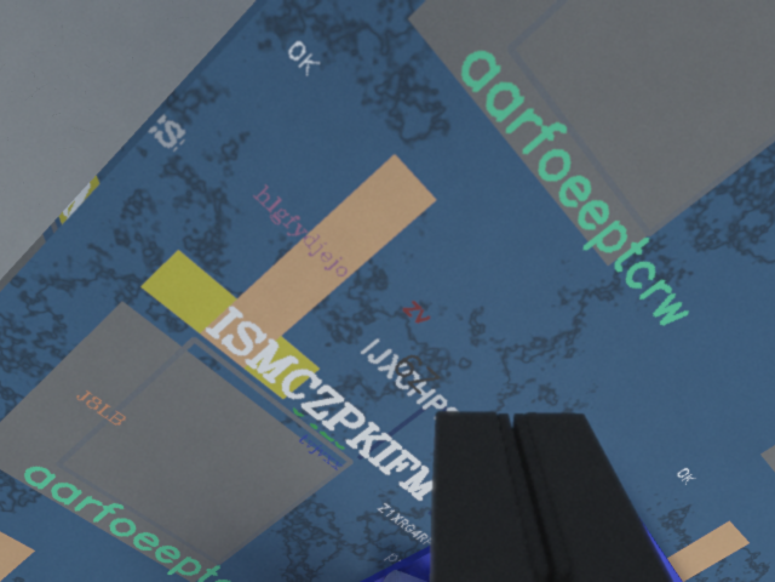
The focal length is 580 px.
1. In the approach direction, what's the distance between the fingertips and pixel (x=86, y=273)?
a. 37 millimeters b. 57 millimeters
b
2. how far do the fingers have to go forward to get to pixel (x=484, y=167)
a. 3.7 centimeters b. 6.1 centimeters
b
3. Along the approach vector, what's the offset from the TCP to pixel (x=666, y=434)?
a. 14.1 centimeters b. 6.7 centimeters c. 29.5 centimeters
b
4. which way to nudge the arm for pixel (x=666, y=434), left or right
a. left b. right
b
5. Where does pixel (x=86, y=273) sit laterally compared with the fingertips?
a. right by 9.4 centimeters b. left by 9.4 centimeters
b
